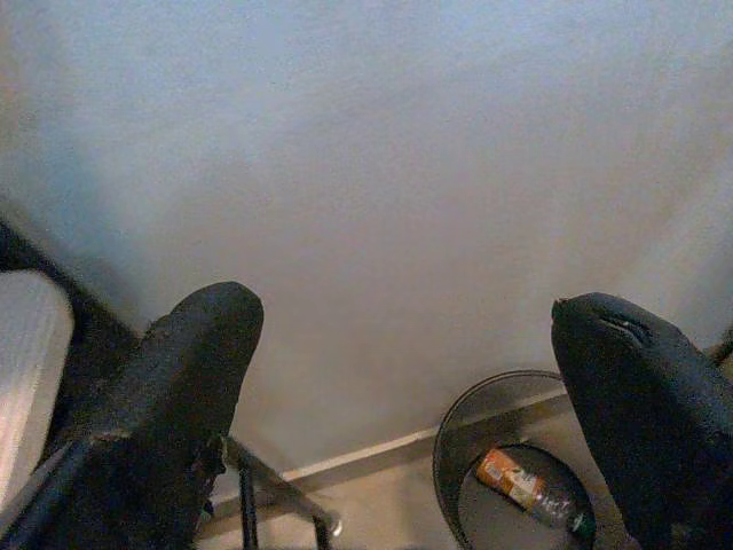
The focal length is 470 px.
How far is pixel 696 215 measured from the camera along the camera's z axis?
1.623ft

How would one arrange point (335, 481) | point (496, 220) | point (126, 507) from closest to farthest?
point (126, 507) < point (496, 220) < point (335, 481)

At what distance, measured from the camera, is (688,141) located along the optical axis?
0.410m

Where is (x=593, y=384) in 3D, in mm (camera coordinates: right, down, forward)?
(41, 20, 85)

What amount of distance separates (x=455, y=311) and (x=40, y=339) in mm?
391

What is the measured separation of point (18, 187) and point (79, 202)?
0.032 m

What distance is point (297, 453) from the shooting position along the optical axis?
736 mm

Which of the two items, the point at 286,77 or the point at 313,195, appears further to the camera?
the point at 313,195

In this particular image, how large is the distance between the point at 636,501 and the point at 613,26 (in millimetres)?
330

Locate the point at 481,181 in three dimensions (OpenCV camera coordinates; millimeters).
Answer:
(91, -77, 384)

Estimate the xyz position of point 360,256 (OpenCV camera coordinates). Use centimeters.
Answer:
(-0.9, -1.7, 41.3)

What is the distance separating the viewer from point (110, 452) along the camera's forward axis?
55mm

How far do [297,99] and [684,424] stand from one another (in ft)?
0.894

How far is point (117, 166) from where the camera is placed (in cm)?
28.8

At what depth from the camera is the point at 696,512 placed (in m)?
0.062

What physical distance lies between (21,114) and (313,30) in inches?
6.48

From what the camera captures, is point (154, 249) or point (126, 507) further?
point (154, 249)

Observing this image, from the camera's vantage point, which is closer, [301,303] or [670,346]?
[670,346]

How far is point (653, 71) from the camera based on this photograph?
345mm

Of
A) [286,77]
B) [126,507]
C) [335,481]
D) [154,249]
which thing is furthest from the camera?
[335,481]

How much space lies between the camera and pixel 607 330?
0.264 ft

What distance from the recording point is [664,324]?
0.254 feet

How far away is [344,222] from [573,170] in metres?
0.203
